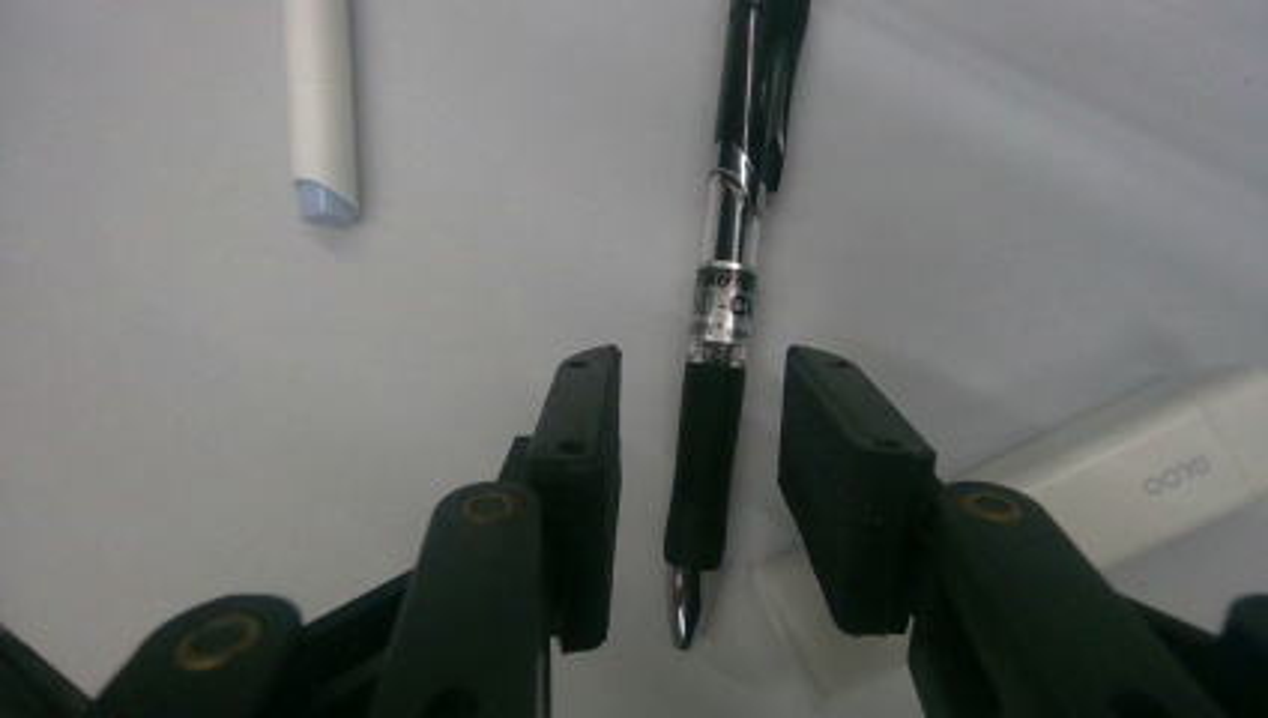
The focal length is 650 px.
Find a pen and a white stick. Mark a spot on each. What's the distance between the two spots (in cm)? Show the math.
Pen: at (734, 285), depth ~ 12.4 cm
White stick: at (324, 106), depth ~ 13.6 cm
Difference in the image plane ~ 9.3 cm
Depth difference = 13.6 - 12.4 = 1.2 cm
Total distance = sqrt(difference in the image plane**2 + depth difference**2) = sqrt(9.3**2 + 1.2**2) = 9.4 cm
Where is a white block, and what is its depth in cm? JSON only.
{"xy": [1137, 480], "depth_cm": 10.3}
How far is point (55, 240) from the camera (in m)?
0.153
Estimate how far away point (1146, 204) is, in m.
0.124
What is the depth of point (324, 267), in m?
0.144
